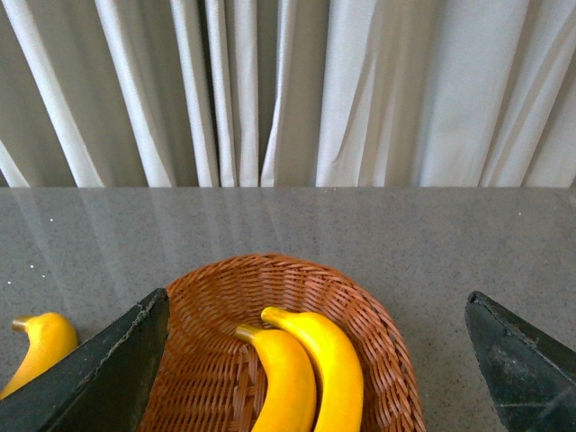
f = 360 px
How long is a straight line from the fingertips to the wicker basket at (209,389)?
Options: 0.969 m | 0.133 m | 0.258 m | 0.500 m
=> 0.258 m
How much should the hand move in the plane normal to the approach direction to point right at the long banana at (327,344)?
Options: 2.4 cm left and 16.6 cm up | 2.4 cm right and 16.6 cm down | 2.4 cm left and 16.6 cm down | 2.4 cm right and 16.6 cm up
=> 2.4 cm right and 16.6 cm down
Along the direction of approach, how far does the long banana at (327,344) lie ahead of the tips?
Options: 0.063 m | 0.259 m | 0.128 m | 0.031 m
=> 0.128 m
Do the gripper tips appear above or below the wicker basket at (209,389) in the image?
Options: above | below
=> above
